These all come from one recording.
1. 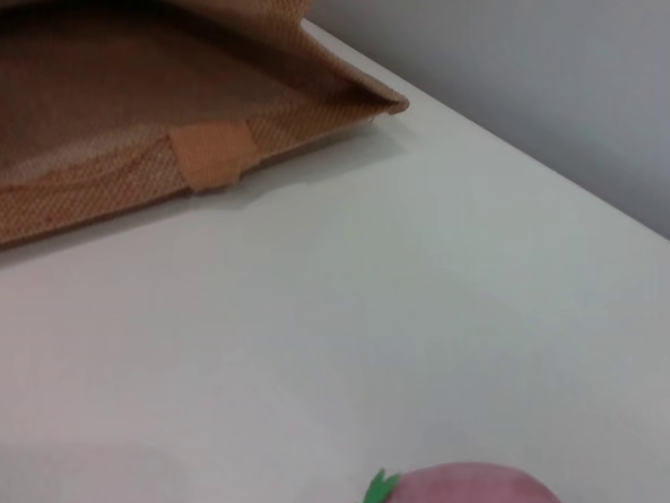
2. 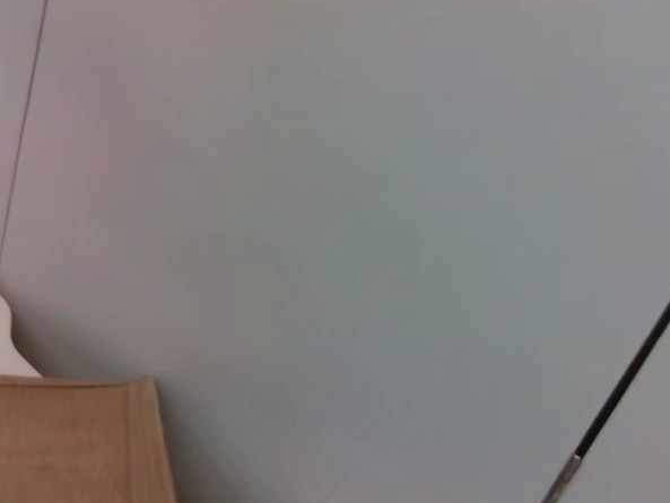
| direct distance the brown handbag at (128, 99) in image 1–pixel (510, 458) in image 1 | 26.0 cm |
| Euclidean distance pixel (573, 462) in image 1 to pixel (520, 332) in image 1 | 5.9 cm |
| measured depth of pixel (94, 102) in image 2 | 42.8 cm |
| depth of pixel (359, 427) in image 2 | 34.4 cm |
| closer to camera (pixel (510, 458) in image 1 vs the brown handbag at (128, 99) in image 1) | pixel (510, 458) in image 1 |
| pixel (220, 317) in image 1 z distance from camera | 26.6 cm |
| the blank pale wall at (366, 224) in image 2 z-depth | 32.2 cm |
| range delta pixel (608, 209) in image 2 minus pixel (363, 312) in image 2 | -7.4 cm |
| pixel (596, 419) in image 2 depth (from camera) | 27.2 cm |
